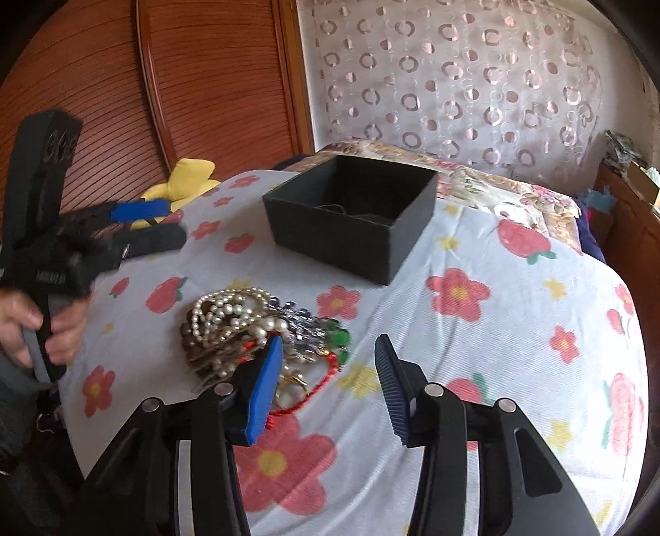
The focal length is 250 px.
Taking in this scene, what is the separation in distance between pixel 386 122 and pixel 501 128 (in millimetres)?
932

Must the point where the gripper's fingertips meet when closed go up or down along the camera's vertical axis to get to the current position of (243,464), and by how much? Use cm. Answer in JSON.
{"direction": "down", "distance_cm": 7.2}

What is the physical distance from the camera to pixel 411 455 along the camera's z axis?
10.9 cm

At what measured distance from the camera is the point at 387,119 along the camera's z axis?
1.727m

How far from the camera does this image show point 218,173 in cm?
91.3

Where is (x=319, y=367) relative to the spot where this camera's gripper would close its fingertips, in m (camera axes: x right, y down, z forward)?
(-0.007, 0.021, 0.028)

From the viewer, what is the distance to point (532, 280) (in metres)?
0.185

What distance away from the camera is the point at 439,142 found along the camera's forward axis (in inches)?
64.64

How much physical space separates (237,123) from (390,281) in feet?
3.444

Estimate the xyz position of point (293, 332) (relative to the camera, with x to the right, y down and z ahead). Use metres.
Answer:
(-0.023, 0.035, 0.160)

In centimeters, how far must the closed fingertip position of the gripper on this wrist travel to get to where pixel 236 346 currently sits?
6.8

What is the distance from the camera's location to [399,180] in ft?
0.843

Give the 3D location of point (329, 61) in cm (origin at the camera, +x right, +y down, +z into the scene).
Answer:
(0.7, -180.9, 154.4)

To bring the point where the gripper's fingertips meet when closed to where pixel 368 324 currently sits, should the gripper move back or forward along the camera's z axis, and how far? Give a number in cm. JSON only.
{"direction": "forward", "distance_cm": 5.0}

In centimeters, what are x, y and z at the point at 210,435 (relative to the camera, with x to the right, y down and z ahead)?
(-3.1, 4.2, 5.2)

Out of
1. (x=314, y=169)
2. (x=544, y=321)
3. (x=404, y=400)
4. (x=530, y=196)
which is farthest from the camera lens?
(x=530, y=196)

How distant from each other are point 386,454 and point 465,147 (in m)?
2.075

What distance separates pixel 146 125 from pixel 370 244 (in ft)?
2.984

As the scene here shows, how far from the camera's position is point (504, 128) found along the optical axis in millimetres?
1268

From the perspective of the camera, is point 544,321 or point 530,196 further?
point 530,196

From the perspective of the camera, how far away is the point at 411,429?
0.062m

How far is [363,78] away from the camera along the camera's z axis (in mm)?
1556

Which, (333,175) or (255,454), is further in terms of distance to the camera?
(333,175)

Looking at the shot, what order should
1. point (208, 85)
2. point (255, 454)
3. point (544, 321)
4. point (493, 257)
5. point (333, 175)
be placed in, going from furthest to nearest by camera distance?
1. point (208, 85)
2. point (333, 175)
3. point (493, 257)
4. point (544, 321)
5. point (255, 454)

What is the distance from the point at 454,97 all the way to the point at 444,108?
13.0cm

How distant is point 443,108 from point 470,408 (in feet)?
6.748

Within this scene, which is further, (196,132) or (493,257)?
(196,132)
